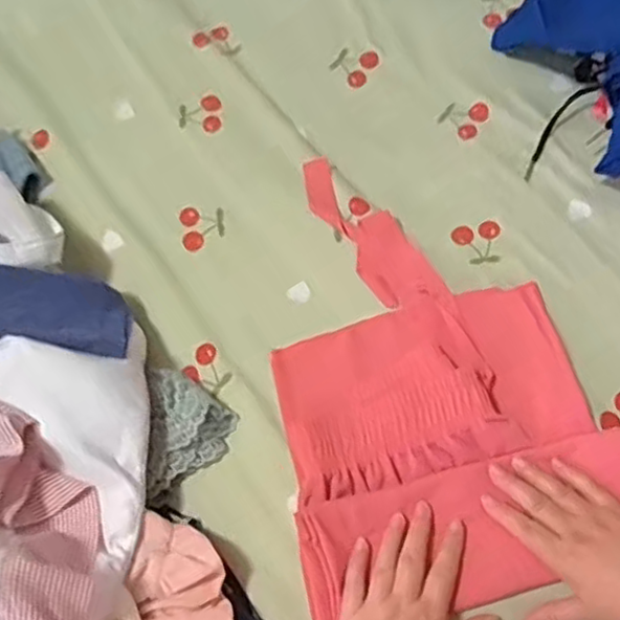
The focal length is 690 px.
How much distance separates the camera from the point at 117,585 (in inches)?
18.79

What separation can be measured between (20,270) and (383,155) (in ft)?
1.102

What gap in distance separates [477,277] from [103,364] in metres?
0.317

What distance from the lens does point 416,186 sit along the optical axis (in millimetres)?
683

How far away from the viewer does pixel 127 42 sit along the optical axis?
834mm

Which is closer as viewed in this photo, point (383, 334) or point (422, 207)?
point (383, 334)

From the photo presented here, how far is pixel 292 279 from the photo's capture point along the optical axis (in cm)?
65.2

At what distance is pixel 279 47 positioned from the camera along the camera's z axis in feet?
2.644

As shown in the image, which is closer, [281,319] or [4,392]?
[4,392]

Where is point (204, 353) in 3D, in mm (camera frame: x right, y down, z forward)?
(-85, 43, 623)

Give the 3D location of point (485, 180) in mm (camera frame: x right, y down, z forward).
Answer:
(169, -116, 673)

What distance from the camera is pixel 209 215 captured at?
0.703m

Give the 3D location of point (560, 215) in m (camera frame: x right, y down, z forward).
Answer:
(0.234, -0.084, 0.639)

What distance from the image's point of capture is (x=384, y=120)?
28.92 inches

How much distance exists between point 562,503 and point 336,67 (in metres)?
0.505

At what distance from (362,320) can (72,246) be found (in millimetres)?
281

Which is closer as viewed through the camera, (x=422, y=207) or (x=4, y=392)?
(x=4, y=392)

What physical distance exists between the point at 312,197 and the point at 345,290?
0.343 feet

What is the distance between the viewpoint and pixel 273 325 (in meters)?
0.629

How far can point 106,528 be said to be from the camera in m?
0.518

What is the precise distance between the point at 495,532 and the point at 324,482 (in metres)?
0.139
